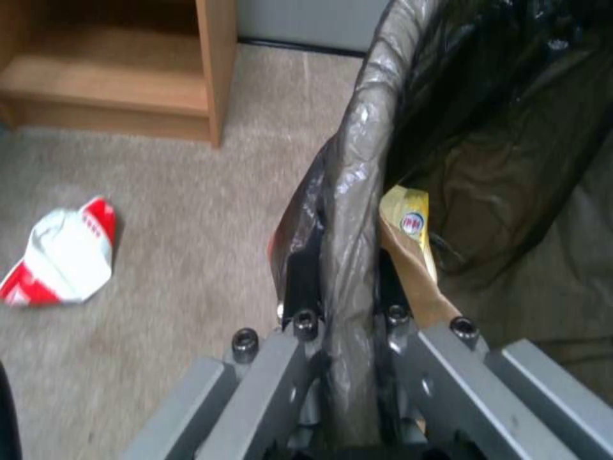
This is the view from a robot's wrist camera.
From this vantage point, how far off is the spot at <34, 285>?
=> 38.0 cm
Which one's nearer, the spot at <60, 244> or the spot at <27, 32>?
=> the spot at <60, 244>
What's the camera depth reading for the spot at <424, 381>?
=> 8.7 cm
How far is the spot at <75, 130> away from the spot at <212, 113>?
=> 24.7 cm
What distance separates the spot at <424, 381> from the spot at <60, 244>?
=> 44.8 cm
I want to know how far the spot at <143, 22> is from the camera.
=> 63.0 cm
From where this photo was taken, how far away is the spot at <75, 130>?
=> 54.7 cm
